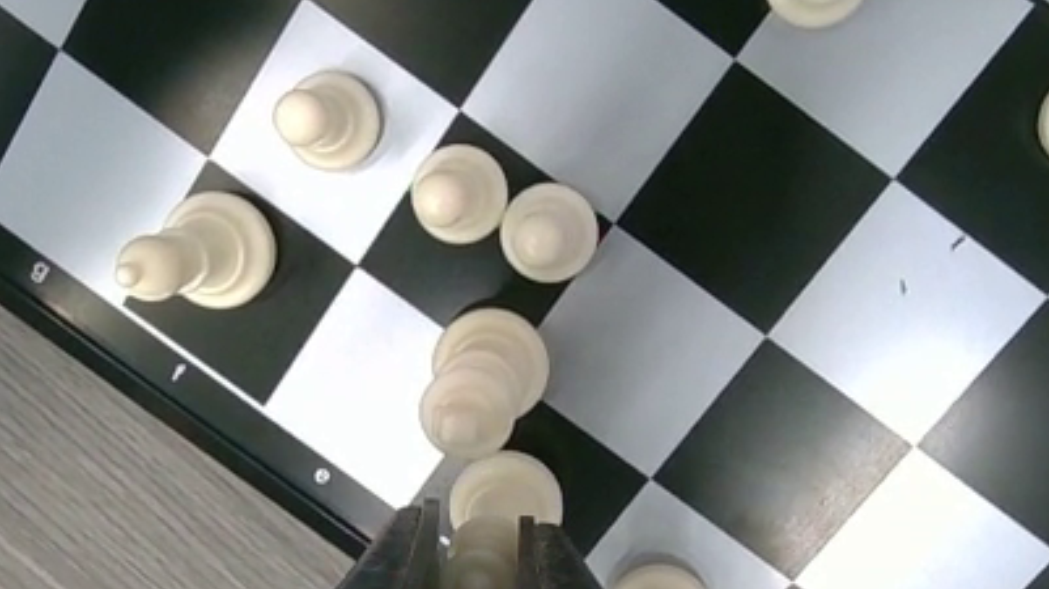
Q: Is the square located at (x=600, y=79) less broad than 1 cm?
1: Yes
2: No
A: 2: No
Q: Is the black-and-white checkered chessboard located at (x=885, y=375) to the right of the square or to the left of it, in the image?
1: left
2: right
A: 2: right
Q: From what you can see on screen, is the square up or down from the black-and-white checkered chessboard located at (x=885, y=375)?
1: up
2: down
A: 1: up
